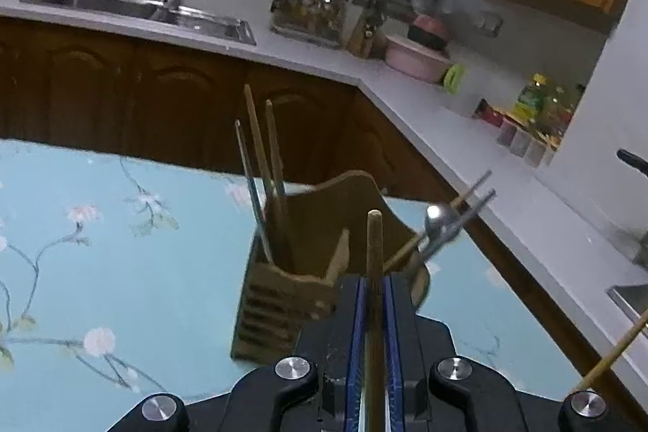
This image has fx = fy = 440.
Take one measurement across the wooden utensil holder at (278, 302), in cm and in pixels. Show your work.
Actual size: about 17.4 cm
Edges: (234, 327), (378, 189)
Size in pixels = sqrt((378 - 234)^2 + (327 - 189)^2) = 199 px
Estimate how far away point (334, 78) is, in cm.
136.2
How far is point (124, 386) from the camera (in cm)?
28.3
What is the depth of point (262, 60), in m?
1.253
